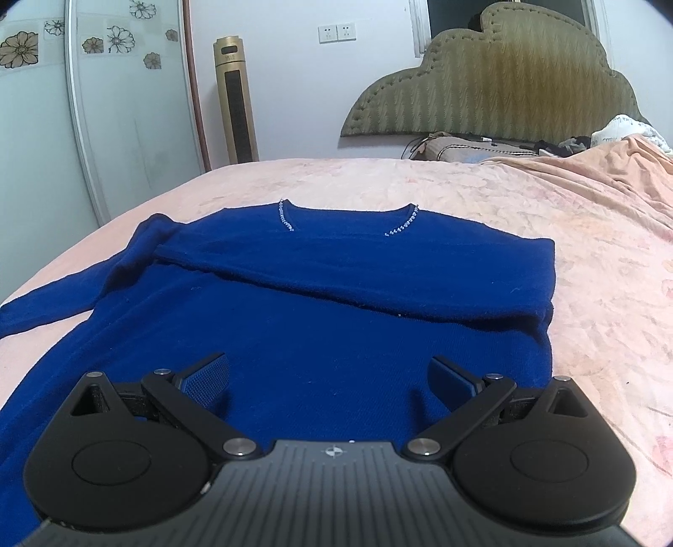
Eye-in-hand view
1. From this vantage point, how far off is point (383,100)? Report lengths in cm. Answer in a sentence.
Looking through the camera, point (383,100) is about 128.3 cm away.
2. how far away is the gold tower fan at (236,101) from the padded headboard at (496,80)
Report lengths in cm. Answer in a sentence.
The distance separating the padded headboard at (496,80) and the gold tower fan at (236,101) is roughly 122.2 cm.
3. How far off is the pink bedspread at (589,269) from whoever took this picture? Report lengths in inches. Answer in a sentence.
From the viewpoint of this photo, the pink bedspread at (589,269) is 9.9 in away.
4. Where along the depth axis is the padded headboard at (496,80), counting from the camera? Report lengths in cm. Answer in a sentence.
In this image, the depth of the padded headboard at (496,80) is roughly 112.6 cm.
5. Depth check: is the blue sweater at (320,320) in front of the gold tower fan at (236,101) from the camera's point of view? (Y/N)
Y
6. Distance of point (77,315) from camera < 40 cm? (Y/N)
Y
